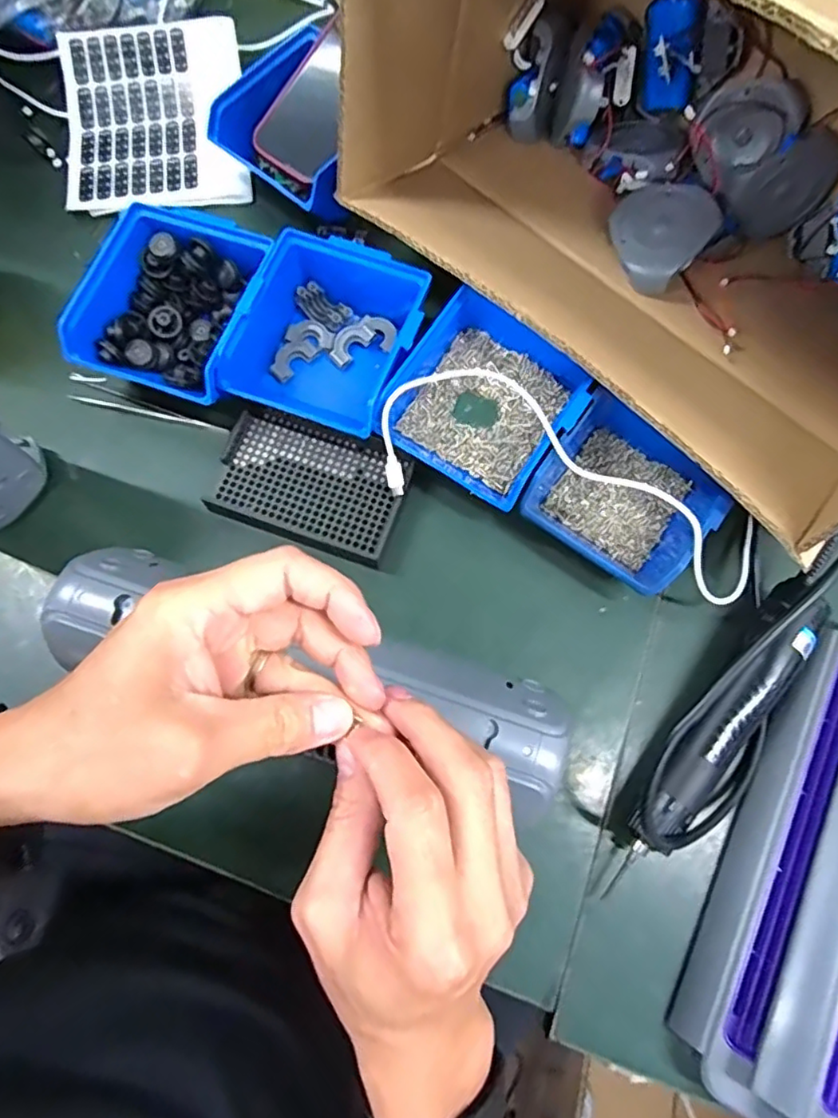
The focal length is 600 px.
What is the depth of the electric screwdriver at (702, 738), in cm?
38.7
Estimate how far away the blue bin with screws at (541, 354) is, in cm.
43.3
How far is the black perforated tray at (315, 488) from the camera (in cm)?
43.7
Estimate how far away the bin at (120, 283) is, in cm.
45.1
